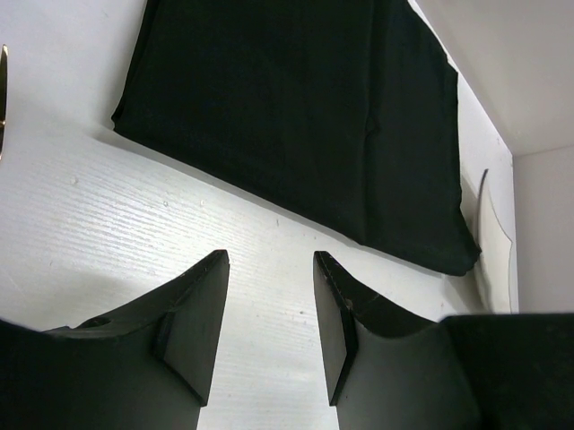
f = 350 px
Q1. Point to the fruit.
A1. not visible

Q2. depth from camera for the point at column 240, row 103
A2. approx. 23.5 cm

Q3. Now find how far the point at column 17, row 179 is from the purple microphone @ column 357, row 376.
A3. not visible

